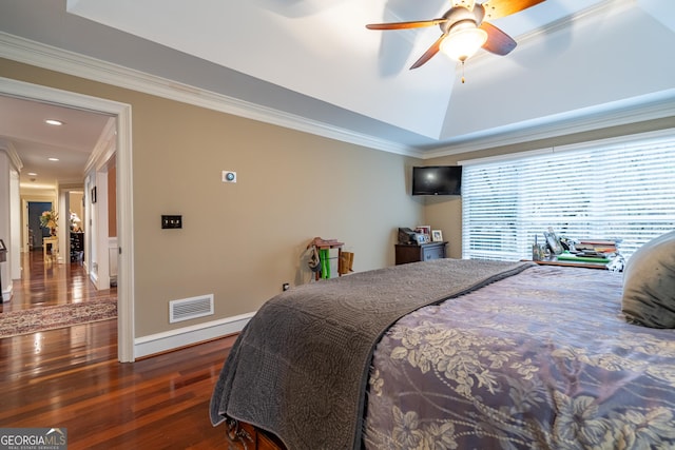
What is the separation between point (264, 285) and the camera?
3.32 m

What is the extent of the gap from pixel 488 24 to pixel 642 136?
2681mm

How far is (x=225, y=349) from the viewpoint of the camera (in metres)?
2.72

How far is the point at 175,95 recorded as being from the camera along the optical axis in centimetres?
271

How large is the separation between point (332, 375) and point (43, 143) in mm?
6001

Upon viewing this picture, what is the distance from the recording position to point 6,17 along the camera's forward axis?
1.86 meters

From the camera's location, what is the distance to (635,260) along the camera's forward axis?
1.16 meters

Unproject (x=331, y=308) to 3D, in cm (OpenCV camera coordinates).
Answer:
(-2, 33, 120)

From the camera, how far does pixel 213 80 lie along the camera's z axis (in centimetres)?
262

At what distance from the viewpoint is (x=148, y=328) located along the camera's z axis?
2580 mm

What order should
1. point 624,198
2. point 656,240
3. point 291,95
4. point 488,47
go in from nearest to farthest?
1. point 656,240
2. point 488,47
3. point 291,95
4. point 624,198

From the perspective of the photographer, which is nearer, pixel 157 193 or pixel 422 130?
pixel 157 193

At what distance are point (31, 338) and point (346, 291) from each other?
3.49 meters

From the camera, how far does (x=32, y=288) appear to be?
504 cm

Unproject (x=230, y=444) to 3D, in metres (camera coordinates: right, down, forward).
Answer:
(-0.51, 1.05, 1.43)

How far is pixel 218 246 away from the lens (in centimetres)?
298

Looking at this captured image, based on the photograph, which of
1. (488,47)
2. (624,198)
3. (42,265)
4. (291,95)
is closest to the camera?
(488,47)

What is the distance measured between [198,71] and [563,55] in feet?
11.2

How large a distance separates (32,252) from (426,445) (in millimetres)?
15224

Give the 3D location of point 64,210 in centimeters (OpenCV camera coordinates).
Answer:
(-699, -38, 770)

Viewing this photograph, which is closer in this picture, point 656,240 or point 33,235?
point 656,240

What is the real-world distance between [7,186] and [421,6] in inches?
251

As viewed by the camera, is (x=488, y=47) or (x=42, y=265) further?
(x=42, y=265)
